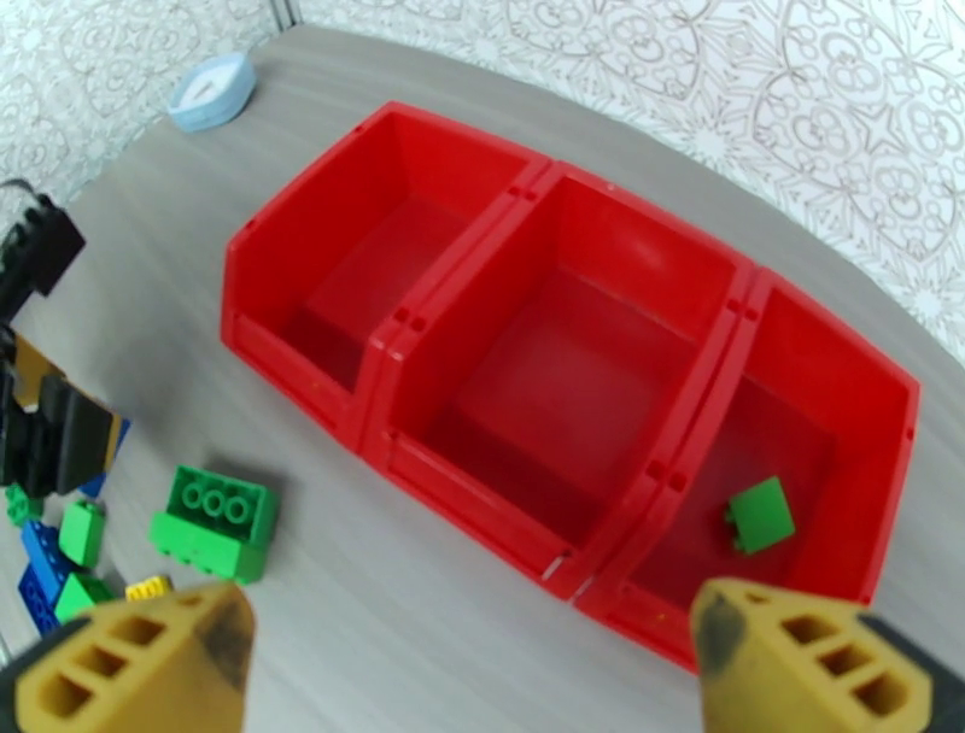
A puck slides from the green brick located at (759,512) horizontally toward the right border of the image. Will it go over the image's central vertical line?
no

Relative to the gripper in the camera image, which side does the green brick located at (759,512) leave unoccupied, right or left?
left

